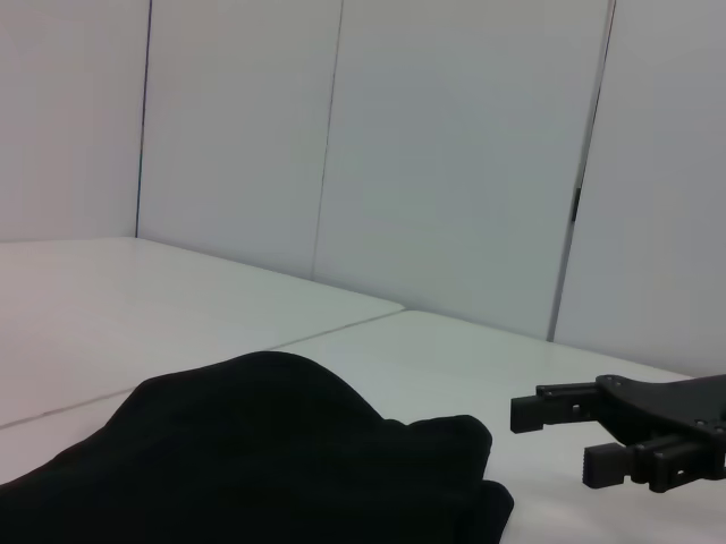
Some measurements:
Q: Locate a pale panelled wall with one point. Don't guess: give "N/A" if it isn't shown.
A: (x=454, y=159)
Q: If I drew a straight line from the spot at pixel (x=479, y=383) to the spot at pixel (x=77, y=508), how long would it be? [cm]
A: About 41.5 cm
